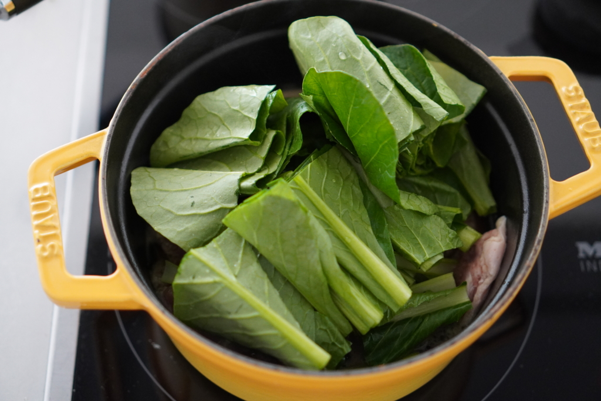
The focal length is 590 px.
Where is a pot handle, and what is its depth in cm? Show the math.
Position in the image: (53, 239)
Endpoints: (50, 151), (87, 307)
Size in pixels = √((87 − 50)² + (307 − 151)²) = 160 px
Real size ≈ 7.7 cm
Distance from the camera = focal length × real size ÷ size in pixels = 590 × 7.7 ÷ 160 = 28.4 cm
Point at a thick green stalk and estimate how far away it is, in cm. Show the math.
Position in the image: (273, 319)
Endpoints: (192, 250), (326, 363)
Size in pixels = √((326 − 192)² + (363 − 250)²) = 175 px
Real size ≈ 8.3 cm
Distance from the camera = focal length × real size ÷ size in pixels = 590 × 8.3 ÷ 175 = 28.0 cm
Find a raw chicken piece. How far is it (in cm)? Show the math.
Position in the image: (482, 265)
Endpoints: (462, 319), (503, 216)
Size in pixels = √((503 − 462)² + (319 − 216)²) = 111 px
Real size ≈ 6.5 cm
Distance from the camera = focal length × real size ÷ size in pixels = 590 × 6.5 ÷ 111 = 34.5 cm
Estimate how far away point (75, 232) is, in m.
0.370
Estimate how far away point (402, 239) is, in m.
0.330
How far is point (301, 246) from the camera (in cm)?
29.0
